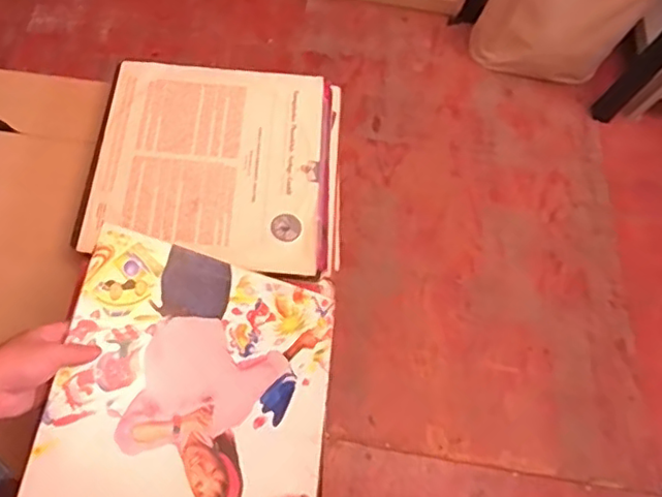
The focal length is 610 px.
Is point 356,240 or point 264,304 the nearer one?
point 264,304

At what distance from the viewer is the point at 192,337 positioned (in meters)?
0.70

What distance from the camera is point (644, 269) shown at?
5.960ft

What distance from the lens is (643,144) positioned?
6.504 ft

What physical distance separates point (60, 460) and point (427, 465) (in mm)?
1127

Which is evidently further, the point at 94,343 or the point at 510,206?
the point at 510,206

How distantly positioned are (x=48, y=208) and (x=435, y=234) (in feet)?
3.95

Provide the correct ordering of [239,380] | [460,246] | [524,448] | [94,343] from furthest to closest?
[460,246]
[524,448]
[239,380]
[94,343]

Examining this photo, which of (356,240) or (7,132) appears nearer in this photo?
(7,132)

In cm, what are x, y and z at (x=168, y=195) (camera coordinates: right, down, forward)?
(-22.5, -7.2, 82.1)

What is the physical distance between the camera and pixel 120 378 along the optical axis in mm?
639

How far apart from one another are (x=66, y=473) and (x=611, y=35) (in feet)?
6.16

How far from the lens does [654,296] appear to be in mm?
1783

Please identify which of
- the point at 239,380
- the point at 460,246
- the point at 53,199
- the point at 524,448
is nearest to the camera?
the point at 239,380

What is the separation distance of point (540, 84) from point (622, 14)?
30.3 centimetres

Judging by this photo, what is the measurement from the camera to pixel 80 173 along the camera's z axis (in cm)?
82.5

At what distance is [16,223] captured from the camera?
31.17 inches

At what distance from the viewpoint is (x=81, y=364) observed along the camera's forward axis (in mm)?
610

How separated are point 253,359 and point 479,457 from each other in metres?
1.03

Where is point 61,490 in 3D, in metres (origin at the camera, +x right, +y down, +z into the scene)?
(-0.261, 0.232, 0.584)

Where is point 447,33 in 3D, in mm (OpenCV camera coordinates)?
(377, -723, 2095)

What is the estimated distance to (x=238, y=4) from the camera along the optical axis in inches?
78.61

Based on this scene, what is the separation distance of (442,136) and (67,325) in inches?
58.67
